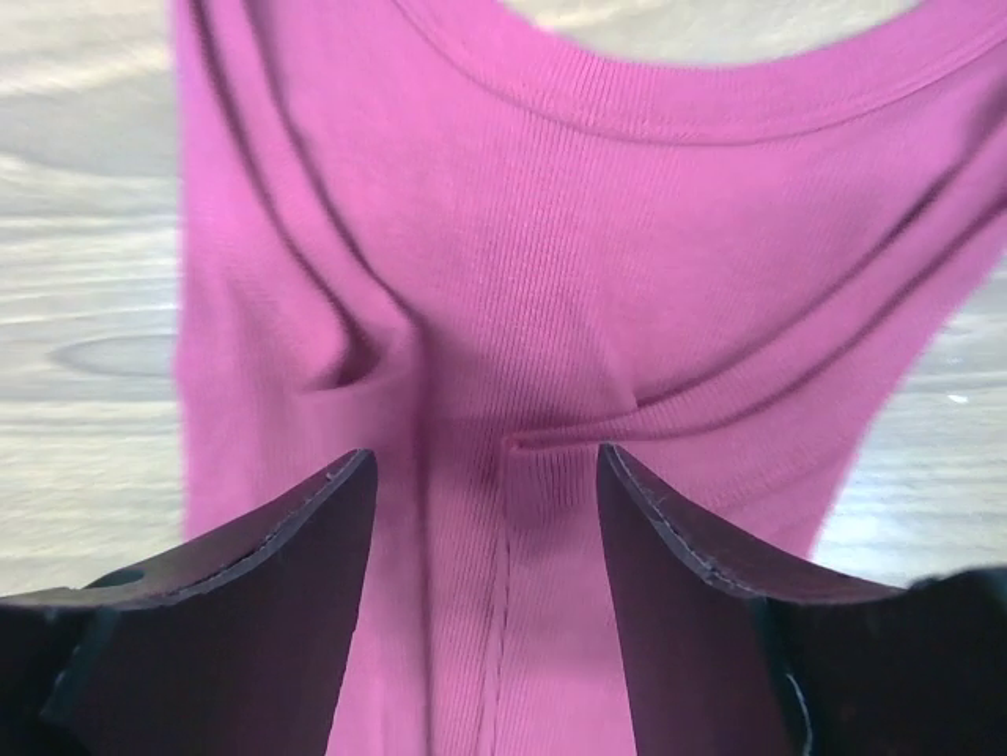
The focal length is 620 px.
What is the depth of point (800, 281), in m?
0.169
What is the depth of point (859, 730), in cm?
4.6
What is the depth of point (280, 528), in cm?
9.4
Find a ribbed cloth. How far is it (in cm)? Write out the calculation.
Position in the image: (488, 248)
Endpoints: (178, 378), (899, 378)
Size in the image = 899 - 178 = 721 px
True size ≈ 21.1 cm
Depth = focal length * true size / size in the image = 620 * 21.1 / 721 = 18.1 cm
